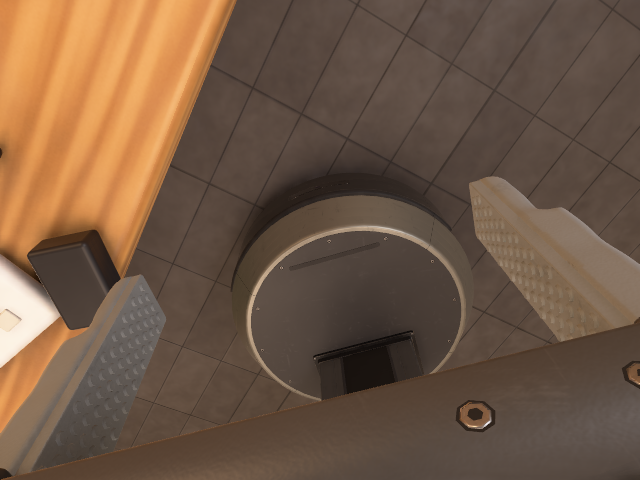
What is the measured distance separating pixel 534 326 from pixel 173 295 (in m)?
1.04

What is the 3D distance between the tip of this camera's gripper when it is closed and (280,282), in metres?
0.79

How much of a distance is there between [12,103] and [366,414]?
329 millimetres

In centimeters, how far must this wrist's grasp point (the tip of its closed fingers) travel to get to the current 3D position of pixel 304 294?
80.3

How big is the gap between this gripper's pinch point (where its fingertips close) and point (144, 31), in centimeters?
20.9

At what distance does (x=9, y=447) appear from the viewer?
9.4 cm

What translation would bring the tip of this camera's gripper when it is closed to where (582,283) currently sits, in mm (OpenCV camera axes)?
(56, 4, -62)

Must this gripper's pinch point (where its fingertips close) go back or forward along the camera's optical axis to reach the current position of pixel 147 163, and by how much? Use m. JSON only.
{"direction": "forward", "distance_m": 0.162}

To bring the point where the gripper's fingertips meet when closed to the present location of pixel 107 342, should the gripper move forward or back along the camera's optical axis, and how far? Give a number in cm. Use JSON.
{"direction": "back", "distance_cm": 3.0}

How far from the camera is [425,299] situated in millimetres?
966

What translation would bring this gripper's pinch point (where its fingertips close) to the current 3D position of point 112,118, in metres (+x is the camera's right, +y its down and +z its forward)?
(-0.133, -0.085, 0.147)

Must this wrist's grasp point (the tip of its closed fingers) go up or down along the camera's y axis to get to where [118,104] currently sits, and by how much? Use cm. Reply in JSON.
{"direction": "up", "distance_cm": 9.3}

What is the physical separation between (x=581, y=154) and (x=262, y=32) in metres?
0.80

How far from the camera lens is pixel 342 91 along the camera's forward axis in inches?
39.81

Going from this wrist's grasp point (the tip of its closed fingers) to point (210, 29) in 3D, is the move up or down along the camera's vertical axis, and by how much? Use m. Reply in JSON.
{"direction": "up", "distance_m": 0.135}

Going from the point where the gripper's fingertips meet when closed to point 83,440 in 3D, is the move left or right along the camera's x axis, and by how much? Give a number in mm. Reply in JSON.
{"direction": "left", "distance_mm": 50}

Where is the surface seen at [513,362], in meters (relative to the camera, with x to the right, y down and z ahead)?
(0.026, 0.017, 0.062)

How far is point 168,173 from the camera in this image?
1081 mm

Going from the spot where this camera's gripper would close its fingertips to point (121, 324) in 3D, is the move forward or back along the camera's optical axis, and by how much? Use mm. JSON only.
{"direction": "back", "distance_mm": 21}

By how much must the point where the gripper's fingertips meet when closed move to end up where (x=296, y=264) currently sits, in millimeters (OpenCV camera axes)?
(-44, 45, 762)
